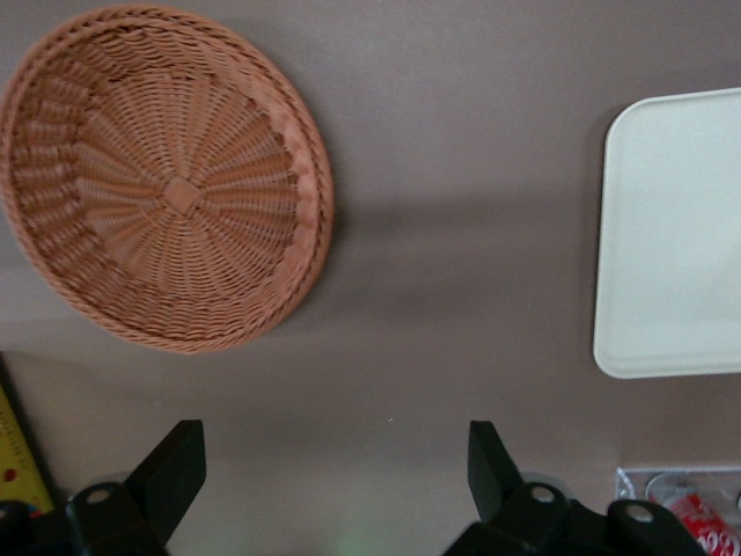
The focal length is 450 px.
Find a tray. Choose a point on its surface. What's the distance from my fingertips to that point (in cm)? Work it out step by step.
Where the fingertips would meet: pixel (340, 428), depth ≈ 16.3 cm
Tray: pixel (672, 232), depth ≈ 41.3 cm
Forward = object depth - fingertip depth = 41.3 - 16.3 = 25.0 cm
Right of the fingertips ≈ 28.8 cm
Down from the fingertips ≈ -10.0 cm
Total distance = √(forward² + right² + down²) = √(25.0² + 28.8² + (-10.0)²) = 39.4 cm
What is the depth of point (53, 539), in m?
0.098
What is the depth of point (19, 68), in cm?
35.5
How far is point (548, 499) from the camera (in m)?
0.101
